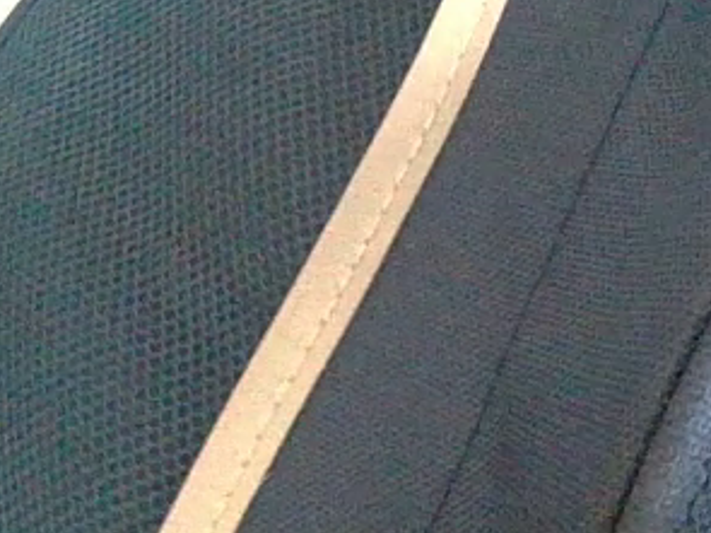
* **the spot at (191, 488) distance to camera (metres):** 0.132
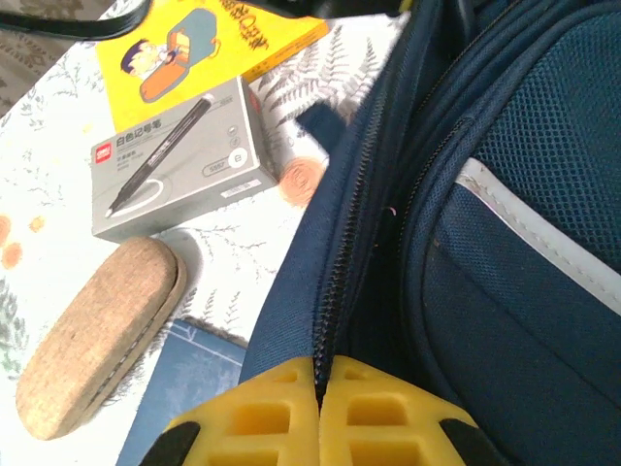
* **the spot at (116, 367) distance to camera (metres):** 0.265
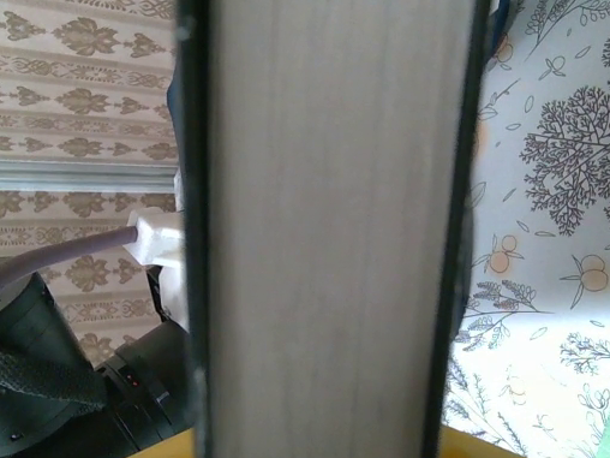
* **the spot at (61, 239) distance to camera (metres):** 0.834
